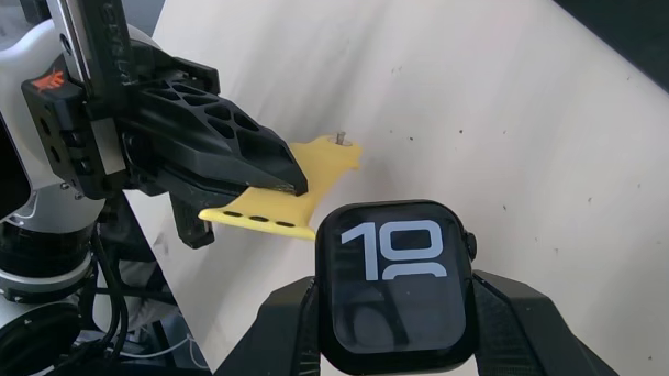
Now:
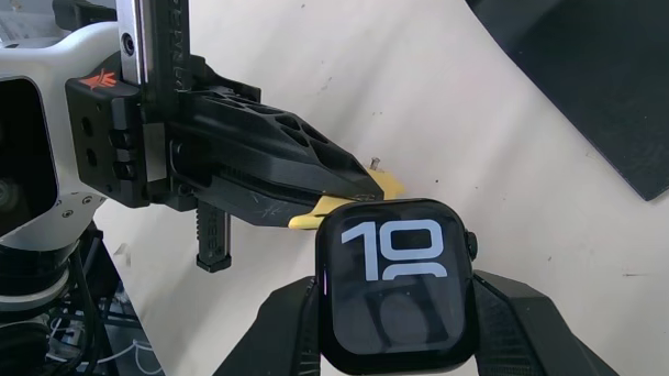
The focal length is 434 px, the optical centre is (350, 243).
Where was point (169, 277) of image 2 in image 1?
[199, 254]
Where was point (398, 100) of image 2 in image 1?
[396, 54]
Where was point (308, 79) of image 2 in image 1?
[312, 47]
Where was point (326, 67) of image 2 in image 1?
[329, 32]
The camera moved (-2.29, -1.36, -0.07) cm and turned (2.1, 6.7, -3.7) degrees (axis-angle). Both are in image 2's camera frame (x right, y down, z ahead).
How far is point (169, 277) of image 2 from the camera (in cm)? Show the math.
In image 1: (199, 254)
Lens distortion: small
Without the rotation = (199, 254) rotated by (-2.1, -6.7, 3.7) degrees = (138, 259)
Parallax in x = 138 - 169 = -31 px
Pixels from centre = 138 - 350 = -212 px
Depth = (focal length · move right - pixels from centre · move ahead) / parallax = (434 · (-2.29) - (-212) · (-0.07)) / (-31) = (-993.86 - 14.84) / (-31) = -1008.7 / (-31) = 32.5 cm
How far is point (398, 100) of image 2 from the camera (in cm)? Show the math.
In image 1: (396, 54)
Lens distortion: small
Without the rotation = (396, 54) rotated by (-2.1, -6.7, 3.7) degrees = (356, 76)
Parallax in x = 356 - 398 = -42 px
Pixels from centre = 356 - 350 = 6 px
Depth = (focal length · move right - pixels from centre · move ahead) / parallax = (434 · (-2.29) - 6 · (-0.07)) / (-42) = (-993.86 - (-0.42)) / (-42) = -993.44 / (-42) = 23.7 cm
